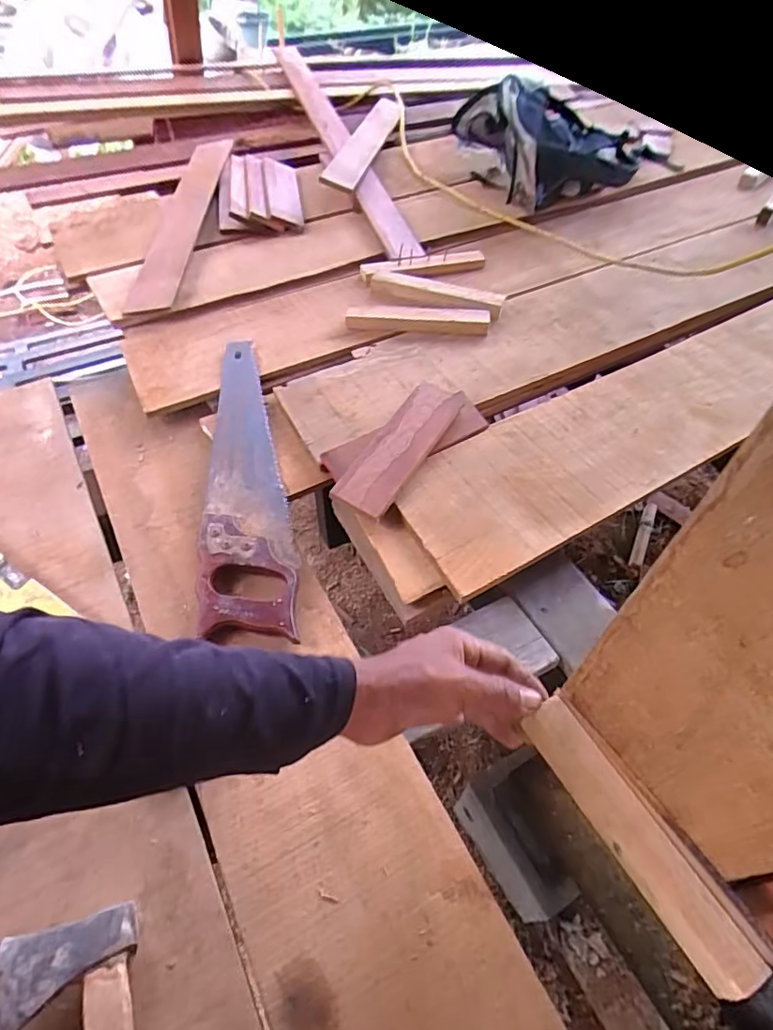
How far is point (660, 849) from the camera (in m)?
0.343
